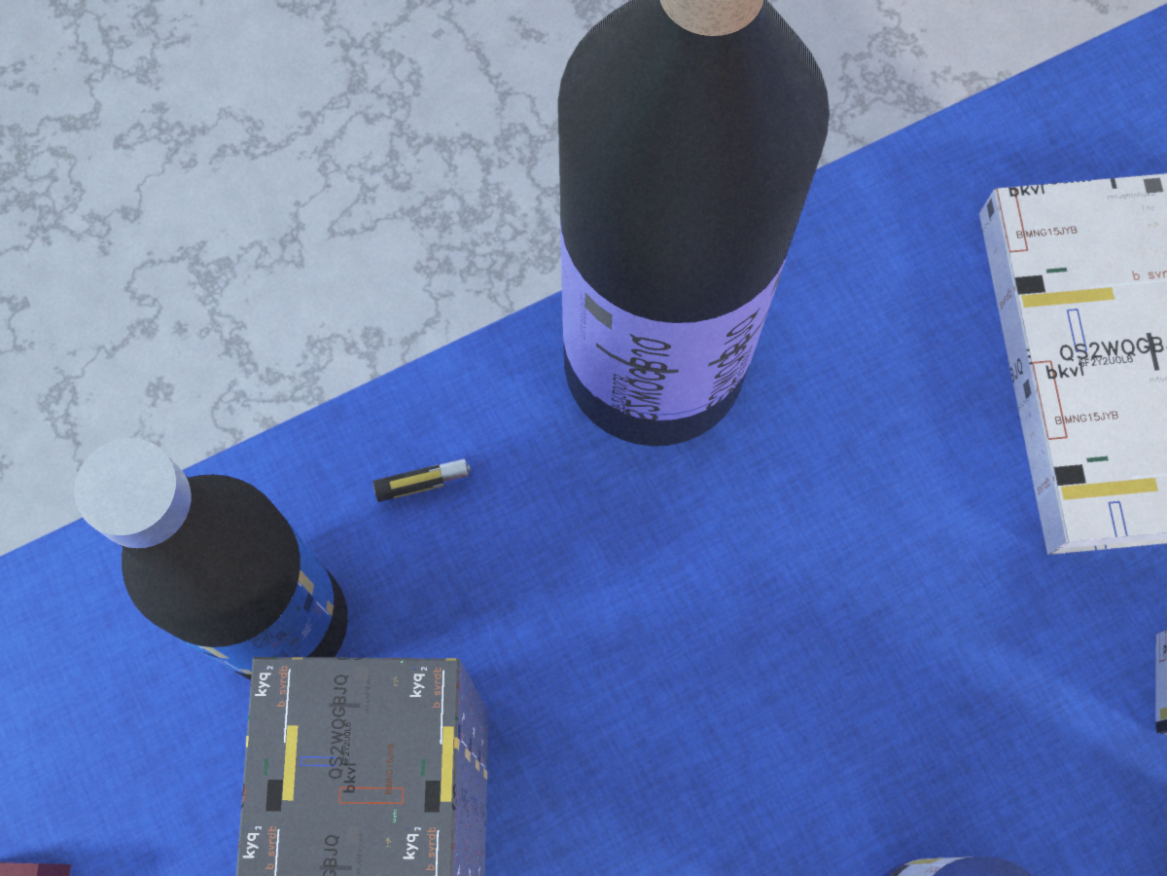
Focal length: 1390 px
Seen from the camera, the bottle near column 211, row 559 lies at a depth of 46.3 cm.
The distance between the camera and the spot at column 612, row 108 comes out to 42.3 cm.
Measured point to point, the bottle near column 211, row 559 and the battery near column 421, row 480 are 18.8 cm apart.
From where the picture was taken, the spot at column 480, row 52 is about 164.5 cm away.
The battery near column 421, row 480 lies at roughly 64.3 cm from the camera.
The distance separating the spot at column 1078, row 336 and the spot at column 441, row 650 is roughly 32.8 cm.
